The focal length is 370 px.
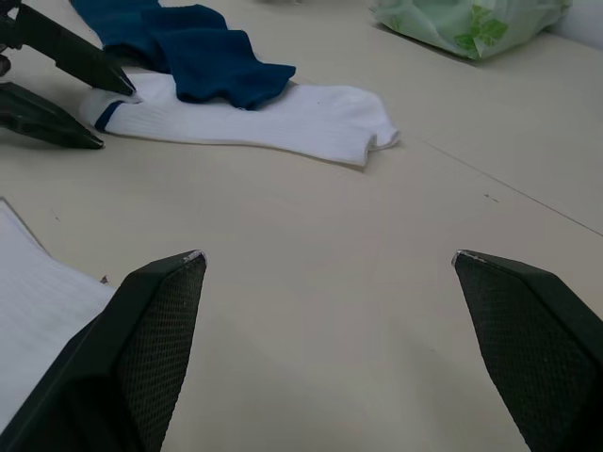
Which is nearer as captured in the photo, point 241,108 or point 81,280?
point 81,280

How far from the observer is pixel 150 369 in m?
0.065

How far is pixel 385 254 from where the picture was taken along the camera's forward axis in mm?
187

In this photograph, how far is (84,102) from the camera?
240mm

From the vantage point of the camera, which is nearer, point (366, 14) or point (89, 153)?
point (89, 153)

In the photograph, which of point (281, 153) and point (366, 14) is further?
point (366, 14)

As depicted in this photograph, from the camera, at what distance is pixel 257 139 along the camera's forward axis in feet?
0.773

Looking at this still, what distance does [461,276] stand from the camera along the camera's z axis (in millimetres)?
98

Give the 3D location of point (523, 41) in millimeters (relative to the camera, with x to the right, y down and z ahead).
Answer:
(256, -212, 421)

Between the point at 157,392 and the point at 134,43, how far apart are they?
0.294 m

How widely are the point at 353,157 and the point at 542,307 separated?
0.571ft

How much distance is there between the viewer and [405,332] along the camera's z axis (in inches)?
5.59

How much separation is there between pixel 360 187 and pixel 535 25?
36.4cm

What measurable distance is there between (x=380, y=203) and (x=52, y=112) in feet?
0.626

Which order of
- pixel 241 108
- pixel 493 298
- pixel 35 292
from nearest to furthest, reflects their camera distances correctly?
1. pixel 493 298
2. pixel 35 292
3. pixel 241 108

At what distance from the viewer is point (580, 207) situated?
0.777ft

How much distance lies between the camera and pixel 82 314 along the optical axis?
0.474 ft

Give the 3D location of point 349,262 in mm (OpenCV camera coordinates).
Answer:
(23, 19, 181)

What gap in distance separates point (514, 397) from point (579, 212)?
213 mm

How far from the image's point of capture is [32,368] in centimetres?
12.9

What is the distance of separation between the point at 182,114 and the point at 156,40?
0.098 m

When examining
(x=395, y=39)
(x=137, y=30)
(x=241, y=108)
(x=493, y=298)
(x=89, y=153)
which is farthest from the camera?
(x=395, y=39)

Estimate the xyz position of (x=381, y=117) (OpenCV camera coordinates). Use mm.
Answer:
(57, -78, 267)
